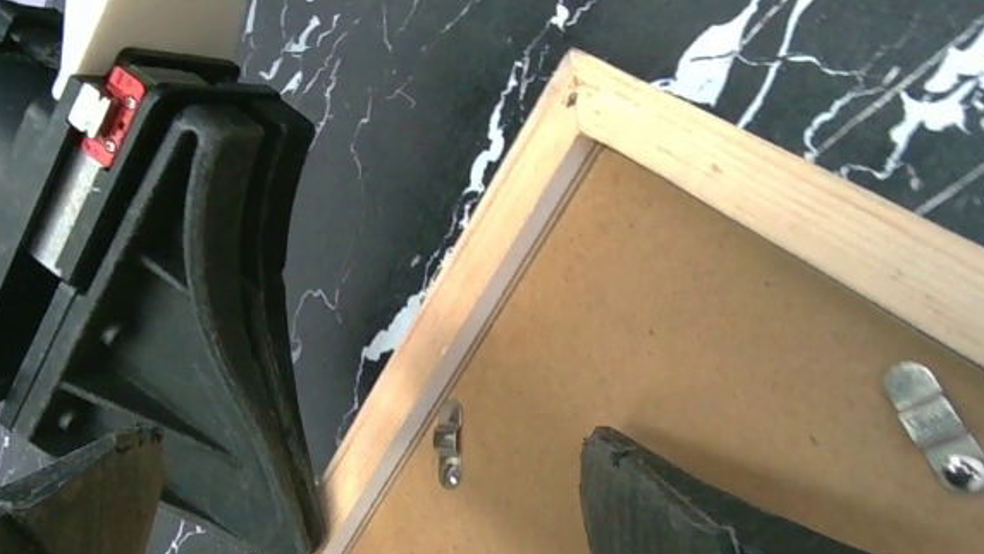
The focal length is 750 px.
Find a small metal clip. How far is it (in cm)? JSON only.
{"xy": [931, 422], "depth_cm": 12.5}
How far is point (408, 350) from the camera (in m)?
0.195
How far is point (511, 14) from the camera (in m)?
0.205
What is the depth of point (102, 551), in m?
0.118
